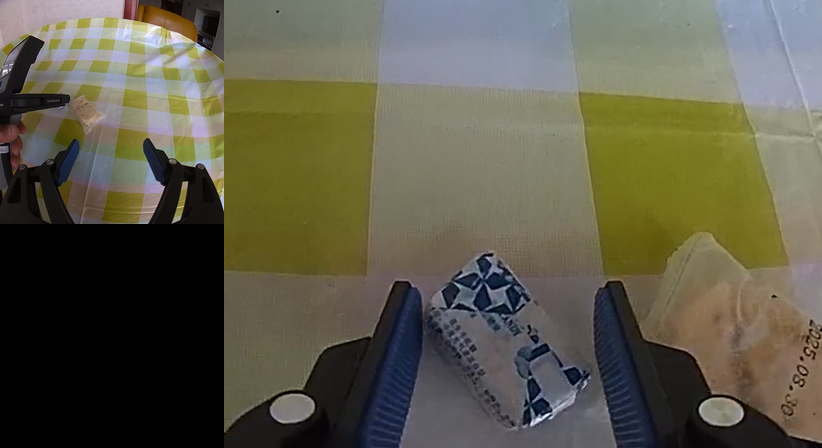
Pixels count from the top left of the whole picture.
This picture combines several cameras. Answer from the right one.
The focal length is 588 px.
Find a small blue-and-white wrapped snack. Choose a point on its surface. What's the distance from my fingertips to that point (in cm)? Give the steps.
Where the fingertips would meet: at (507, 308), depth ~ 13.1 cm
Small blue-and-white wrapped snack: at (509, 350), depth ~ 11.3 cm
Forward = object depth - fingertip depth = 11.3 - 13.1 = -1.8 cm
Right of the fingertips ~ 0.0 cm
Down from the fingertips ~ 0.4 cm
Distance = sqrt(forward**2 + right**2 + down**2) = sqrt((-1.8)**2 + 0.0**2 + 0.4**2) = 1.8 cm
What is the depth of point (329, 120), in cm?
14.8
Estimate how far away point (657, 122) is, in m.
0.17
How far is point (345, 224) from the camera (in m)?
0.14
